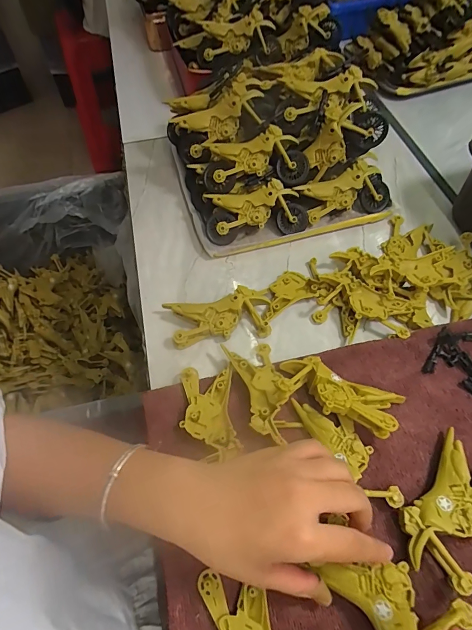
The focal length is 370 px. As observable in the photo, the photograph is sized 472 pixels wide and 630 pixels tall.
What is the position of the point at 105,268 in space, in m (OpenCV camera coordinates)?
(-0.254, -0.091, 0.722)

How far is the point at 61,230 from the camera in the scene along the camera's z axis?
705 mm

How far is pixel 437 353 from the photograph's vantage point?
1.135 ft

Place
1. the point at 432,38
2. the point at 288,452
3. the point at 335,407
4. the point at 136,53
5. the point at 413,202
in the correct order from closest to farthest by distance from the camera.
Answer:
the point at 288,452
the point at 335,407
the point at 413,202
the point at 432,38
the point at 136,53

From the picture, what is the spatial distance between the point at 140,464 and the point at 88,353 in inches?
18.86

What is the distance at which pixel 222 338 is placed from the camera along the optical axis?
374 millimetres

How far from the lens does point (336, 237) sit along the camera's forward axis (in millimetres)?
440

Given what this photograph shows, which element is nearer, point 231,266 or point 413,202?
point 231,266

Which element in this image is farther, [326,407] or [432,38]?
[432,38]

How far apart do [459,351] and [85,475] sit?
0.34m

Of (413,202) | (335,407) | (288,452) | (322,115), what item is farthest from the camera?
(413,202)

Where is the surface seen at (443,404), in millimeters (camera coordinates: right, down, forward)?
(182, 79, 325)

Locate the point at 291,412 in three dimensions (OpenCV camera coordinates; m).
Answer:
(0.048, 0.085, 0.327)

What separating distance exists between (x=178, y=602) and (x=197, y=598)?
14 mm

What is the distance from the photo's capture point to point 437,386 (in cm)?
33.4

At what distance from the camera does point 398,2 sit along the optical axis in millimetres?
593

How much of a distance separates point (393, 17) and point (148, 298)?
565 millimetres

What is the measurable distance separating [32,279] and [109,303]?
17.9cm

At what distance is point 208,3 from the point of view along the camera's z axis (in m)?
0.54

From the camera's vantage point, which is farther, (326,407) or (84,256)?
(84,256)

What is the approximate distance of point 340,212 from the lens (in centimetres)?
44.7

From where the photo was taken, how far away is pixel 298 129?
42.1 centimetres

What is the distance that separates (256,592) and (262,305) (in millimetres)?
240
